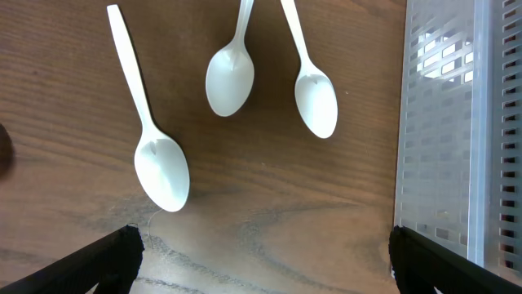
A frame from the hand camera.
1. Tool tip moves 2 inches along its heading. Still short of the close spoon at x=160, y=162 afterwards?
yep
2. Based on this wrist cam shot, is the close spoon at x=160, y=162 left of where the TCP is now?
yep
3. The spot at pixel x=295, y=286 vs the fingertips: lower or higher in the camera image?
lower
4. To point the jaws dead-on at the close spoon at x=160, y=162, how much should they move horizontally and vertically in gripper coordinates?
3.0 inches to the left; 1.0 inches down
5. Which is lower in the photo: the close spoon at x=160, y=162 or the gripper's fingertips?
the gripper's fingertips
